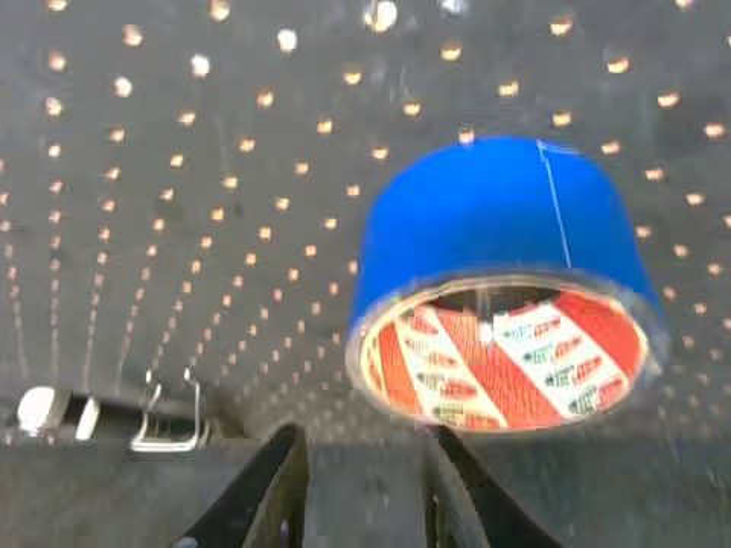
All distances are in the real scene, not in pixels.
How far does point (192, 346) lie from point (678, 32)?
0.24 metres

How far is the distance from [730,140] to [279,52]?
0.397 ft

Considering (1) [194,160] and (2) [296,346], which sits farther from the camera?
(2) [296,346]

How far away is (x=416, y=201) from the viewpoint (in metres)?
0.14

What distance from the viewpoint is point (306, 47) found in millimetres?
123

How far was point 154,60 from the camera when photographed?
5.09 inches

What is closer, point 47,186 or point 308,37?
point 308,37

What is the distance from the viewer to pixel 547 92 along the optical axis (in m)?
0.13

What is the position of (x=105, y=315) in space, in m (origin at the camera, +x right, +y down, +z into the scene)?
(-0.129, 0.021, 0.245)

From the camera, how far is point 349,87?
13.1 cm

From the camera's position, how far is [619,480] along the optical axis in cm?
29.7

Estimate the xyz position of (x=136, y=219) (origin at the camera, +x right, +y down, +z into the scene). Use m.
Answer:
(-0.084, -0.020, 0.183)

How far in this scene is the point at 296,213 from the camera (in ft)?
0.57

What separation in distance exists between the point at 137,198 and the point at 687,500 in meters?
0.32

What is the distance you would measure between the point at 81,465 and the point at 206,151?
397mm

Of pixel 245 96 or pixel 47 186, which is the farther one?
pixel 47 186

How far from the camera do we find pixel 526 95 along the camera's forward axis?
0.13 meters
